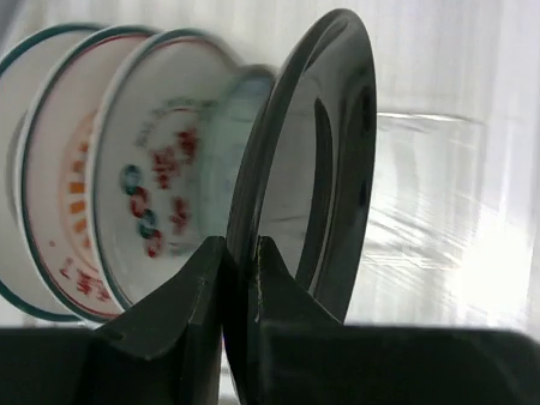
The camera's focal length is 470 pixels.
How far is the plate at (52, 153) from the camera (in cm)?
23.9
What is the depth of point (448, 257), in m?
0.366
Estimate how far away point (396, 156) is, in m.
0.365
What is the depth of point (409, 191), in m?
0.365
